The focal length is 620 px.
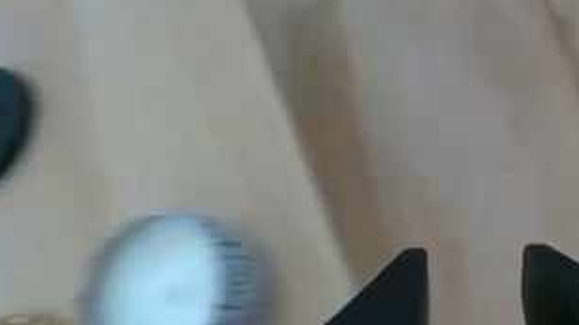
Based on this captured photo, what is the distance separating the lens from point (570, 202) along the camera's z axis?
0.34 meters

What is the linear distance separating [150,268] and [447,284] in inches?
7.49

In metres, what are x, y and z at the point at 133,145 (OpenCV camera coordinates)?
(-0.068, -0.008, 0.298)

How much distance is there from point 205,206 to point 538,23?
0.25 meters

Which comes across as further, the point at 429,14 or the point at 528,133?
the point at 429,14

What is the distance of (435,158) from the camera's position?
1.259 ft

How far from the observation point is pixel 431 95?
0.40 meters

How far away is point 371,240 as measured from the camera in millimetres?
386

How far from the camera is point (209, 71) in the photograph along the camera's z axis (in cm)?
29.3

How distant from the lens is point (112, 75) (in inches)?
12.57

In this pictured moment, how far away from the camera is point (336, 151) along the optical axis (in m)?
0.42

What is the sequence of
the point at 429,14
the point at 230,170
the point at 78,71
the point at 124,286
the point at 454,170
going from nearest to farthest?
the point at 124,286, the point at 230,170, the point at 78,71, the point at 454,170, the point at 429,14

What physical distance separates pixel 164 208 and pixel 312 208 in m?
0.07

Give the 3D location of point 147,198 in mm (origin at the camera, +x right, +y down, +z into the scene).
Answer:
(-60, 16, 284)

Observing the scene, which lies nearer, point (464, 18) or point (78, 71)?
point (78, 71)

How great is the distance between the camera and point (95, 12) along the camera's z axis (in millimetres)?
340

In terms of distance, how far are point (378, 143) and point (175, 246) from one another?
20.7 cm

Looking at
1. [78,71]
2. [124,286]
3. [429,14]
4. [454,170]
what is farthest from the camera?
[429,14]

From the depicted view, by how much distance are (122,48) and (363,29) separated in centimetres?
18.4

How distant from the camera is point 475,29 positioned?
40.2cm

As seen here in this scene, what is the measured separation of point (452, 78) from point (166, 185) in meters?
0.21

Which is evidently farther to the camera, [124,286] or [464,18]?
[464,18]

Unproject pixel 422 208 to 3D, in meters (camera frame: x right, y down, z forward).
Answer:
(0.083, 0.029, 0.377)
